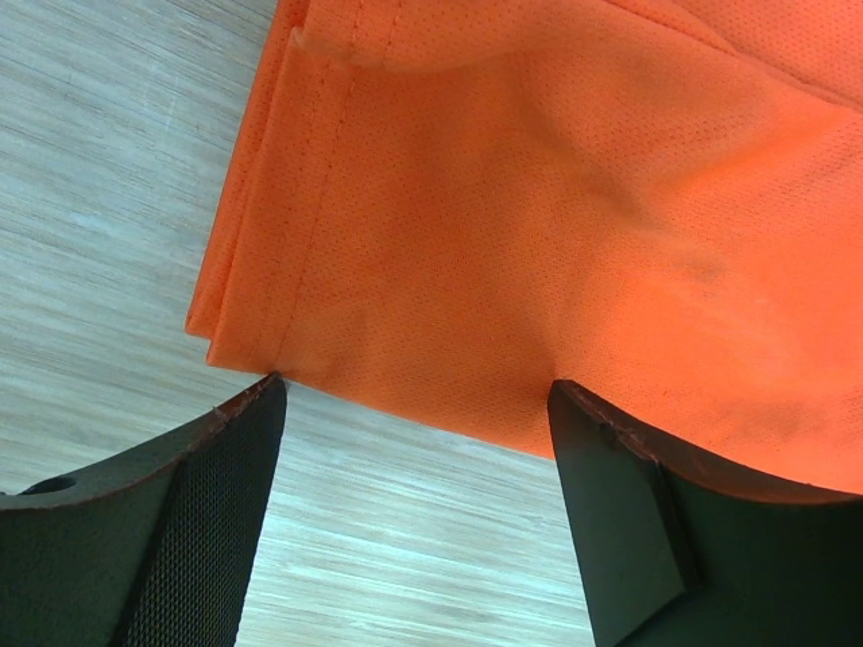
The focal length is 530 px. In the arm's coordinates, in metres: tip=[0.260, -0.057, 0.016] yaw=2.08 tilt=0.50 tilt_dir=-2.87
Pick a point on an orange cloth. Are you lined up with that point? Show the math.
Orange cloth: at (490, 198)
Going straight down, the gripper lands at: (420, 388)
Gap right in the picture: about 0.018 m
Gap up in the picture: about 0.053 m
Picture right, in the arm's axes = (cos(yaw), sin(yaw)) = (cos(2.08), sin(2.08)) = (-0.487, 0.873)
Picture up, in the arm's axes = (-sin(yaw), cos(yaw)) = (-0.873, -0.487)
Move = gap right * picture right + gap up * picture up = 0.018 * (-0.487, 0.873) + 0.053 * (-0.873, -0.487) = (-0.055, -0.010) m
Goal = tip + move = (0.260, -0.057) + (-0.055, -0.010) = (0.205, -0.067) m
Length of the move = sqrt((-0.055)^2 + (-0.010)^2) = 0.056 m
Lined up (within 0.02 m)? 0.056 >= 0.02, so no
